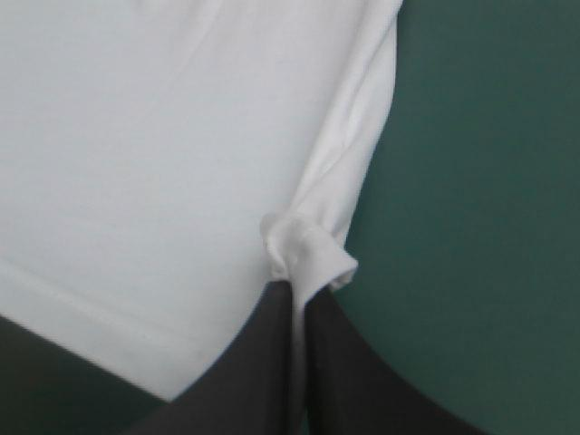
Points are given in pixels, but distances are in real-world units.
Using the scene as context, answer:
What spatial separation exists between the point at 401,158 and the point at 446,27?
102mm

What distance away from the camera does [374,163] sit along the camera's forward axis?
11.04 inches

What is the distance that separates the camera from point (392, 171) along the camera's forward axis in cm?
27.8

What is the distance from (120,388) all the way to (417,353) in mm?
162

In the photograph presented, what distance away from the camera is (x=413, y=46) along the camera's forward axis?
30.5 centimetres

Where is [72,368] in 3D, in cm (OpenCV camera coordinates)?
(-12.1, 9.6, 25.3)

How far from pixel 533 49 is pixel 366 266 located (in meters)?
0.183

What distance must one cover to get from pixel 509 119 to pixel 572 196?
58 millimetres

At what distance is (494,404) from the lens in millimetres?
232

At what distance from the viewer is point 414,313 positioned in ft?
0.819

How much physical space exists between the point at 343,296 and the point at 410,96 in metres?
0.137

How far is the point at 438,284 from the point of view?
254mm

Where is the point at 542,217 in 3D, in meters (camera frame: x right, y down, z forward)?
(0.146, 0.012, 0.261)

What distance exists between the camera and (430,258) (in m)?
0.259

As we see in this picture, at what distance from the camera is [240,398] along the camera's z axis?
0.068 metres

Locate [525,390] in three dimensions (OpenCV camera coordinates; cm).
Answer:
(12.2, 10.0, 23.3)

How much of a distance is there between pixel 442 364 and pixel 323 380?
189 mm

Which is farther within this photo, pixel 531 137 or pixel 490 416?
pixel 531 137

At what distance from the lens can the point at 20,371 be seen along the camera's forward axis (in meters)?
0.254
